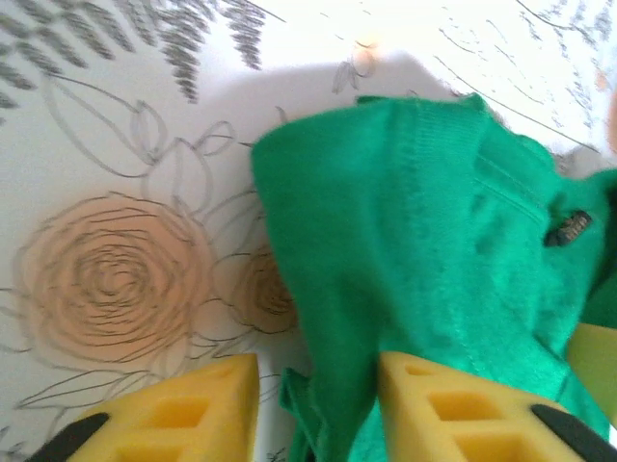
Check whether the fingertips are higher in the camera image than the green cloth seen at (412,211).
no
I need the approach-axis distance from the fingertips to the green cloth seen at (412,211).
2.4 centimetres
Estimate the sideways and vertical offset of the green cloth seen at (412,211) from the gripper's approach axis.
2.5 centimetres right and 3.2 centimetres up
